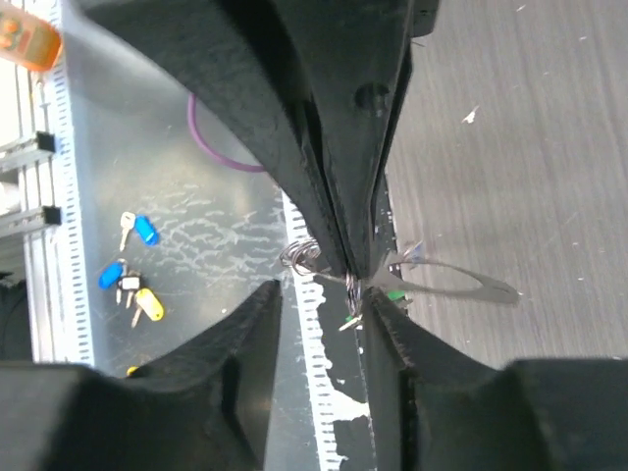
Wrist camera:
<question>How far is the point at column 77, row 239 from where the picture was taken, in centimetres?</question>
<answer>64.6</answer>
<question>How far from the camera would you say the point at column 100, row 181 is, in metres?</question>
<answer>0.635</answer>
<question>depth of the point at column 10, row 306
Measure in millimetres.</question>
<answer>722</answer>
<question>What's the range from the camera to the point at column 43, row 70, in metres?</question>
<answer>0.671</answer>
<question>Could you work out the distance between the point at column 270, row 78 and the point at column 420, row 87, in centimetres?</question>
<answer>42.2</answer>
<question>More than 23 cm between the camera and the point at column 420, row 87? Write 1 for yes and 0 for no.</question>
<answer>1</answer>
